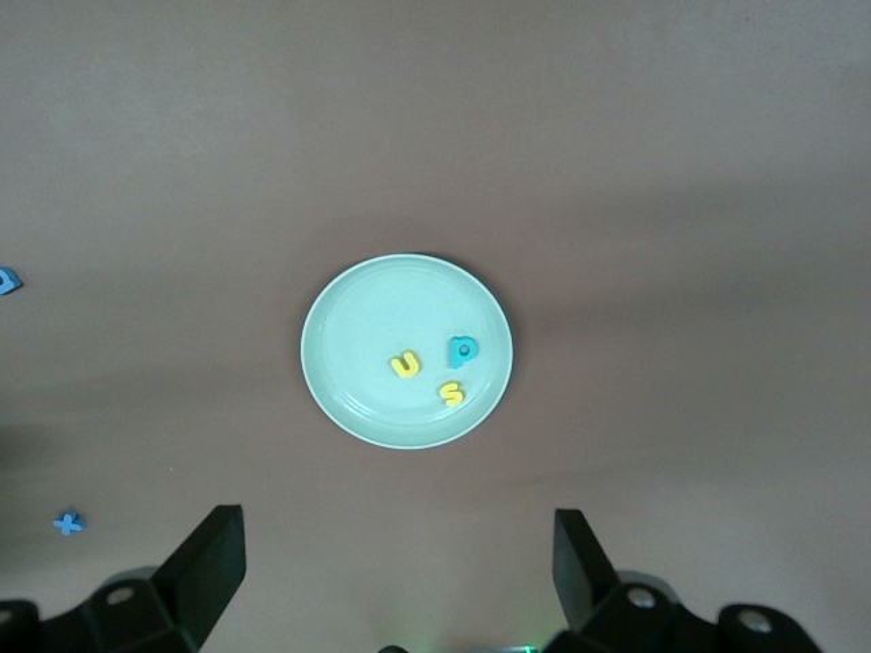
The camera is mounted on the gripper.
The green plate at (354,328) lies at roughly 50.4 centimetres from the camera.
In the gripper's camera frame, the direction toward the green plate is up.
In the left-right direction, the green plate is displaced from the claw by 6.6 centimetres left.
